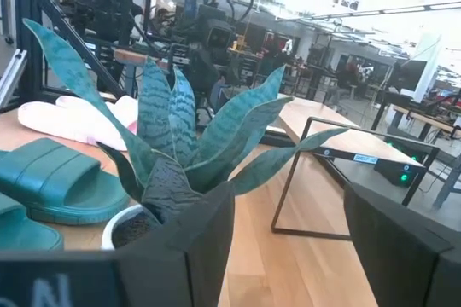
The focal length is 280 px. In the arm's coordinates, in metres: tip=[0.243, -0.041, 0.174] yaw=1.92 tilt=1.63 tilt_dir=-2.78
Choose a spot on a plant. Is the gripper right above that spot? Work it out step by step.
Plant: pixel (196, 170)
Where the gripper would land: below the picture
Error right in the picture ≈ -0.045 m
Error up in the picture ≈ 0.072 m
Picture right, in the arm's axes = (cos(yaw), sin(yaw)) = (cos(1.92), sin(1.92)) = (-0.342, 0.940)
Picture up, in the arm's axes = (-sin(yaw), cos(yaw)) = (-0.940, -0.342)
Move = error right × picture right + error up × picture up = -0.045 × (-0.342, 0.940) + 0.072 × (-0.940, -0.342) = (-0.052, -0.067) m
Target = tip + move = (0.243, -0.041) + (-0.052, -0.067) = (0.191, -0.108) m
Distance to move = √((-0.052)² + (-0.067)²) = 0.085 m
Lined up (within 0.02 m)? 0.085 ≥ 0.02, so no
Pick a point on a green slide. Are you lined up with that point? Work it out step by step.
Green slide: pixel (43, 174)
Where the gripper would land: below the picture
Error right in the picture ≈ -0.229 m
Error up in the picture ≈ 0.191 m
Picture right, in the arm's axes = (cos(yaw), sin(yaw)) = (cos(1.92), sin(1.92)) = (-0.342, 0.940)
Picture up, in the arm's axes = (-sin(yaw), cos(yaw)) = (-0.940, -0.342)
Move = error right × picture right + error up × picture up = -0.229 × (-0.342, 0.940) + 0.191 × (-0.940, -0.342) = (-0.101, -0.281) m
Target = tip + move = (0.243, -0.041) + (-0.101, -0.281) = (0.142, -0.322) m
Distance to move = √((-0.101)² + (-0.281)²) = 0.299 m
Lined up (within 0.02 m)? 0.299 ≥ 0.02, so no
